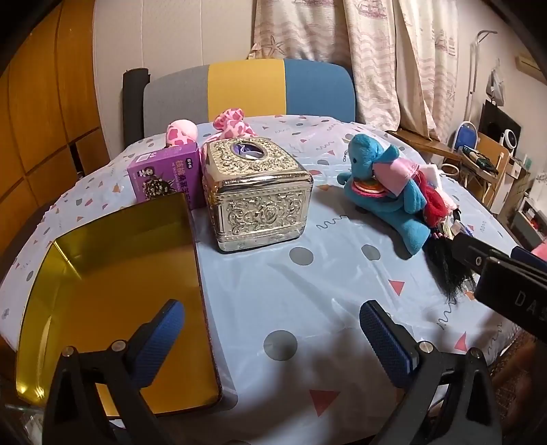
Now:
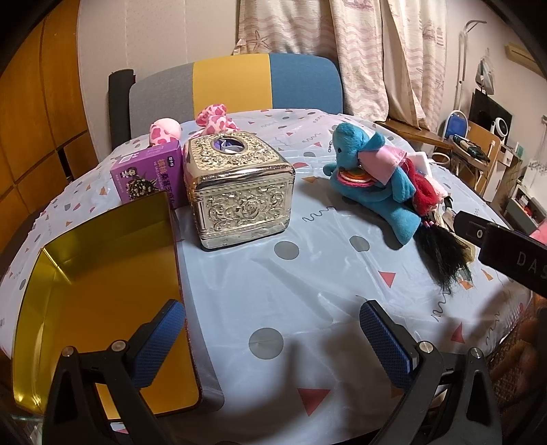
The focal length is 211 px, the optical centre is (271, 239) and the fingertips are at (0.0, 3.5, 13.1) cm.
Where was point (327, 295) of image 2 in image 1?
[340, 301]
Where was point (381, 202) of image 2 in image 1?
[392, 213]
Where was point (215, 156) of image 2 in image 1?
[236, 161]
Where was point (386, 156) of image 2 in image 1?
[400, 168]
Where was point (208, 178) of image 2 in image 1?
[230, 183]
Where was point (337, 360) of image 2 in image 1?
[347, 364]
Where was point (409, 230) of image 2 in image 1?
[418, 241]
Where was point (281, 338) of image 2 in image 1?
[296, 340]
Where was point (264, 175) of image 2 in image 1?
[283, 182]
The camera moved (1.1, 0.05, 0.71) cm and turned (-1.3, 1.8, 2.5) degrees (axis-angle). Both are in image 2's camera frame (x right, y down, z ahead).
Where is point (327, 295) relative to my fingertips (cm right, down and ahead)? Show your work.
Match in image 1: (340, 301)
Lens distortion: small
Corrected for the turn = (340, 301) rotated by (1.3, -1.8, -2.5) degrees = (335, 292)
Parallax in x = 335 - 327 = 8 px, too small to triangulate
Depth by eye ~ 20.9 cm
Right of the camera ~ 5.9 cm
Down from the camera ~ 5.9 cm
From the fingertips = (right, down, depth) - fingertips = (5.9, 5.9, 20.9) - (0.0, 3.5, 13.1) = (5.9, 2.4, 7.8) cm
Would closing now pinch that exact spot? no
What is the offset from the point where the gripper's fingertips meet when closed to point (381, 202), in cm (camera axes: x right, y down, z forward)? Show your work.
Match in image 1: (392, 213)
Lens distortion: too large to triangulate
Depth by eye ~ 29.4 cm
Right of the camera ~ 17.1 cm
Down from the camera ~ -5.7 cm
From the fingertips = (right, down, depth) - fingertips = (17.1, -5.7, 29.4) - (0.0, 3.5, 13.1) = (17.1, -9.2, 16.3) cm
Would closing now pinch that exact spot? no
